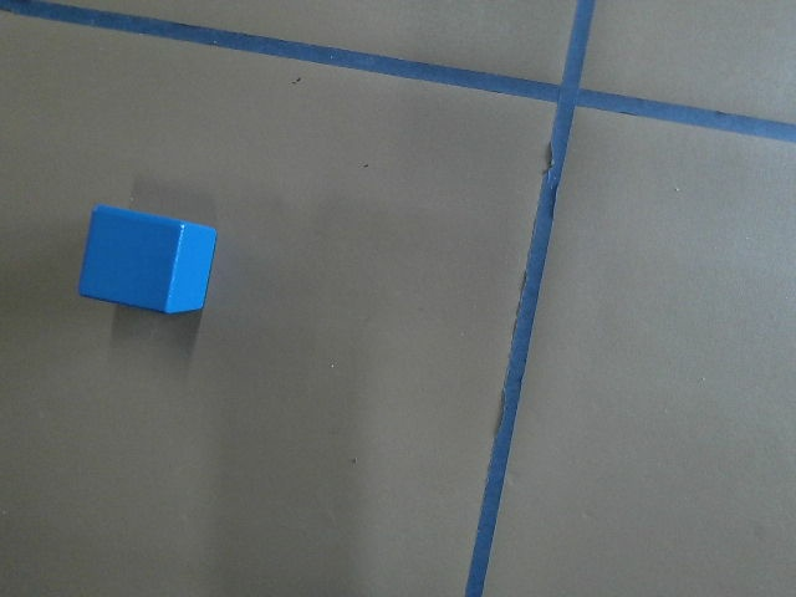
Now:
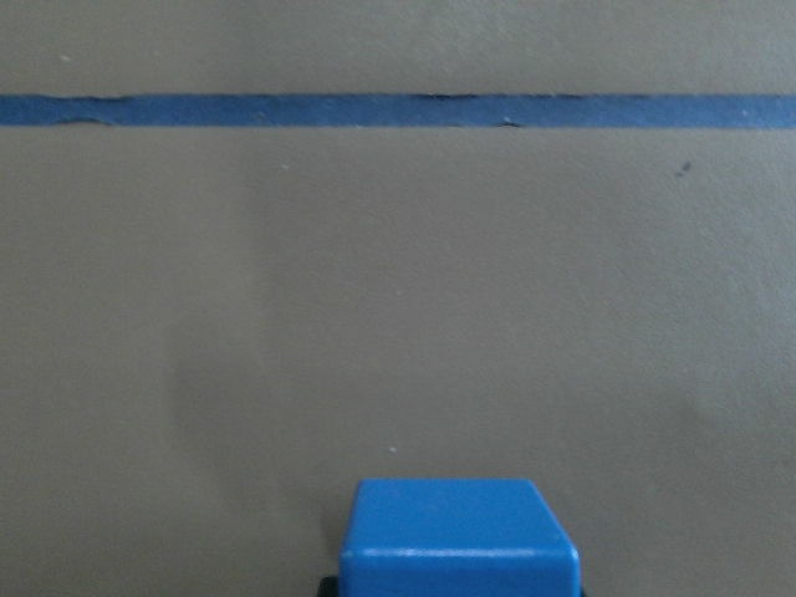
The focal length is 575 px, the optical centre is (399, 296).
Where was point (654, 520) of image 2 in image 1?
[255, 254]
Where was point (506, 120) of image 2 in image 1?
[214, 41]
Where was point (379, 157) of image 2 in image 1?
[148, 50]
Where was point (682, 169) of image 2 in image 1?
[296, 80]
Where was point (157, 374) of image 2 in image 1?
[22, 145]
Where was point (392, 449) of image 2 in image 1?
[132, 200]
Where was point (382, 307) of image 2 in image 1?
[138, 127]
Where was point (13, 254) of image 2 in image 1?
out of view
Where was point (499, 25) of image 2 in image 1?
out of view
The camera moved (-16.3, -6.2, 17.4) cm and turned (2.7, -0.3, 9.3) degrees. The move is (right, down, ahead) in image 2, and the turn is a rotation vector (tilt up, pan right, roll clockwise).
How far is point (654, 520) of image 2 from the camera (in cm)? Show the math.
Match in image 1: (255, 254)
Lens distortion: small
With the camera's turn undone = (255, 254) rotated by (-2.7, 0.3, -9.3) degrees = (256, 305)
Parallax in x = 256 - 654 = -398 px
Pixels from centre = 256 - 399 = -143 px
Depth = (focal length × move right - pixels from centre × move ahead) / parallax = (575 × (-16.3) - (-143) × 17.4) / (-398) = (-9372.5 - (-2488.2)) / (-398) = -6884.3 / (-398) = 17.3 cm
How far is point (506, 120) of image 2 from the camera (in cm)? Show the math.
Match in image 1: (214, 41)
Lens distortion: small
With the camera's turn undone = (214, 41) rotated by (-2.7, 0.3, -9.3) degrees = (185, 105)
Parallax in x = 185 - 506 = -321 px
Pixels from centre = 185 - 399 = -214 px
Depth = (focal length × move right - pixels from centre × move ahead) / parallax = (575 × (-16.3) - (-214) × 17.4) / (-321) = (-9372.5 - (-3723.6)) / (-321) = -5648.9 / (-321) = 17.6 cm
